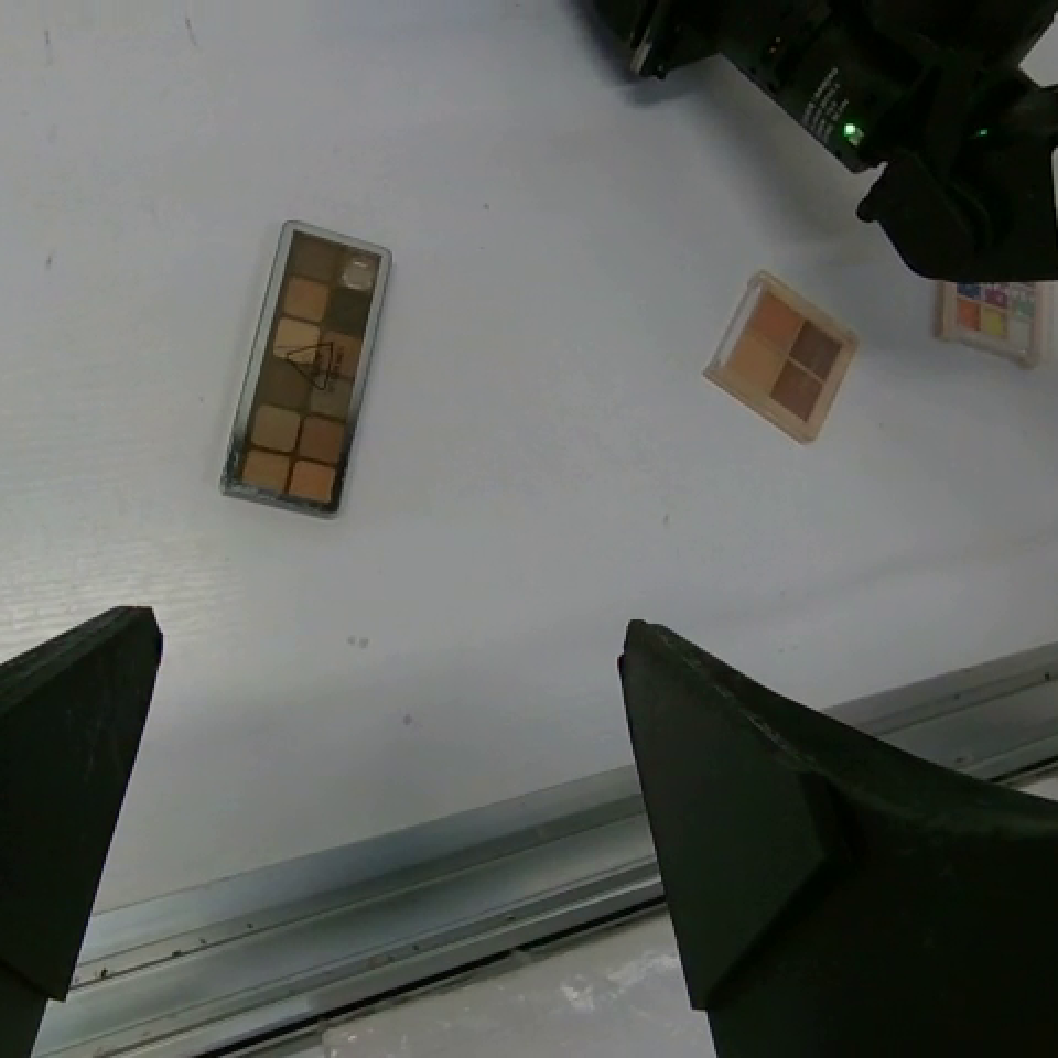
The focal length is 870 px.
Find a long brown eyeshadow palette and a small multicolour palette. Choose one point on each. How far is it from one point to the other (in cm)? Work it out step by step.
Long brown eyeshadow palette: pixel (309, 369), depth ≈ 38.5 cm
Small multicolour palette: pixel (783, 358), depth ≈ 45.3 cm
Offset across the image ≈ 24.1 cm
Depth offset = 45.3 − 38.5 = 6.8 cm
Distance = √(offset across the image² + depth offset²) = √(24.1² + 6.8²) = 25.0 cm
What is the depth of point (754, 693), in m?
0.11
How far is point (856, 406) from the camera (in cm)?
46.2
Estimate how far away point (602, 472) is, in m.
0.42
